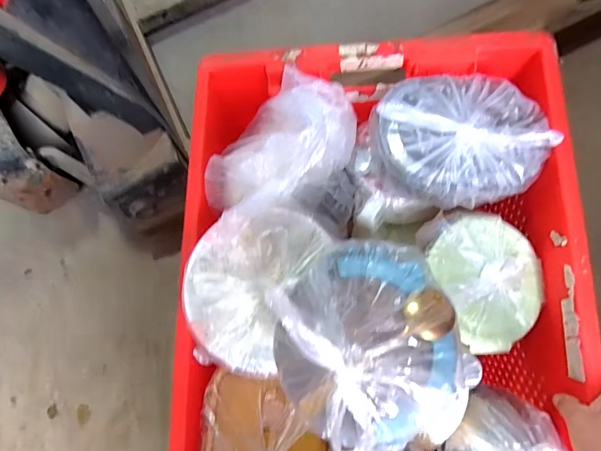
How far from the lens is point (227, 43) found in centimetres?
99.7

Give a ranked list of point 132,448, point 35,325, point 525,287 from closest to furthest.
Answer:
point 525,287 < point 132,448 < point 35,325

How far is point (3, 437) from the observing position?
0.761 m

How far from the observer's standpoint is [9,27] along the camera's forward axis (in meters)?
0.490

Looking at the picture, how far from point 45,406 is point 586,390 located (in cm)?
86.5

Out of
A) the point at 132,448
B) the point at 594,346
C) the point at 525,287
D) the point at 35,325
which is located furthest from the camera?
the point at 35,325

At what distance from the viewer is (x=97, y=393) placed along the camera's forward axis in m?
0.773

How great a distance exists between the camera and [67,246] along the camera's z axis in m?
0.887

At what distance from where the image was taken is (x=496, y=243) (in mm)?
460

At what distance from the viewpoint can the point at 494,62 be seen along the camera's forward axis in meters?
0.493

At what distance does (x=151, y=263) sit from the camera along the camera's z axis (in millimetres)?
863

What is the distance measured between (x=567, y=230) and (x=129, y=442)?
2.543 ft

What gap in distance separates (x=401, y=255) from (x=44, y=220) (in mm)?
829

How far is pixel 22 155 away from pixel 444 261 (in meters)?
0.715

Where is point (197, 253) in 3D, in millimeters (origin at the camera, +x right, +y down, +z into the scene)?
(-111, 30, 441)

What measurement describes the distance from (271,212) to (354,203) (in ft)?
0.408

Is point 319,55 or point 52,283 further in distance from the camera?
point 52,283

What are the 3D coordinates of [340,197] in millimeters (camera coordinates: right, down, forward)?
(48, -34, 496)

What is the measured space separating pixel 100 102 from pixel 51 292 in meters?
0.467

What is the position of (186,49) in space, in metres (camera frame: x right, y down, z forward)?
(-0.285, -0.439, 1.022)

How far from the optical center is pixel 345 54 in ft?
1.615

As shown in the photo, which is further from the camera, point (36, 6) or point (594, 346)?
point (36, 6)

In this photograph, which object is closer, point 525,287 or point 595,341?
point 595,341
